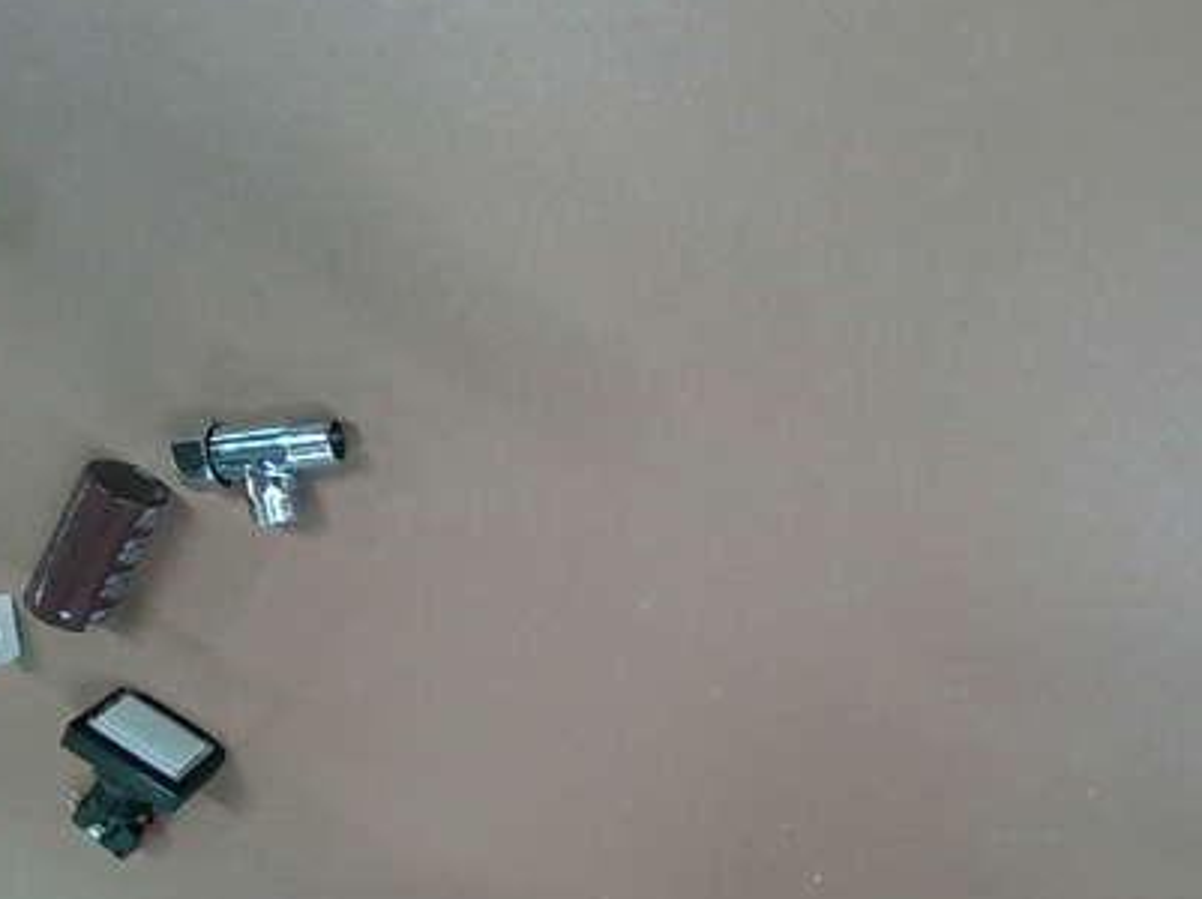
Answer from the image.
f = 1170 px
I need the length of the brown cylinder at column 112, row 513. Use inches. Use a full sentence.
The length of the brown cylinder at column 112, row 513 is about 2.6 in.
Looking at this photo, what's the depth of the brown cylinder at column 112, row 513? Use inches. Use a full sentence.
From the viewpoint of this photo, the brown cylinder at column 112, row 513 is 16.6 in away.
